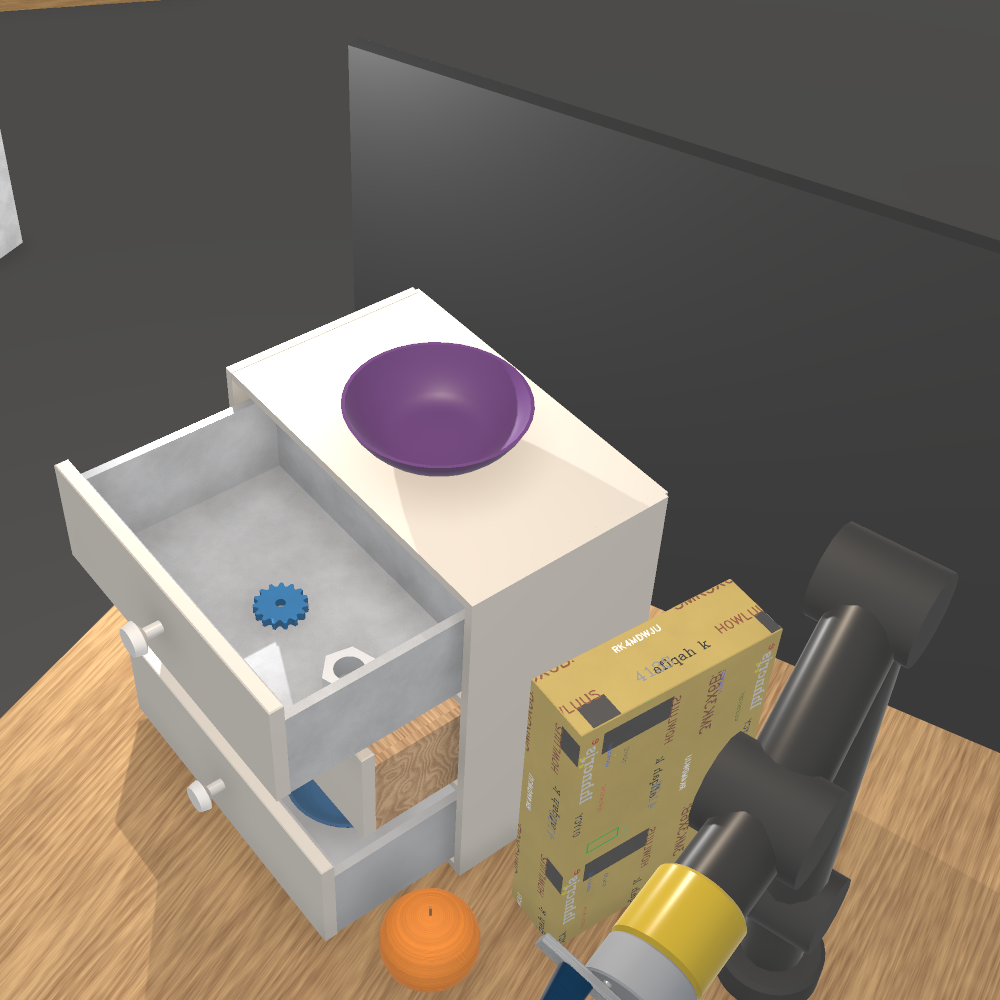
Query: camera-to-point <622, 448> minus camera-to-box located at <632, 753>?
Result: 0.57 m
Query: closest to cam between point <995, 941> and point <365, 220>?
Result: Point <995, 941>
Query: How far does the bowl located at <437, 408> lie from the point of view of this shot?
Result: 1.28 m
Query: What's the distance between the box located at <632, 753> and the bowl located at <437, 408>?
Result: 0.32 m
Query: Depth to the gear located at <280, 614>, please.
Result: 1.25 m
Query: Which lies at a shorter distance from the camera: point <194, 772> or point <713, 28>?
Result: Point <194, 772>
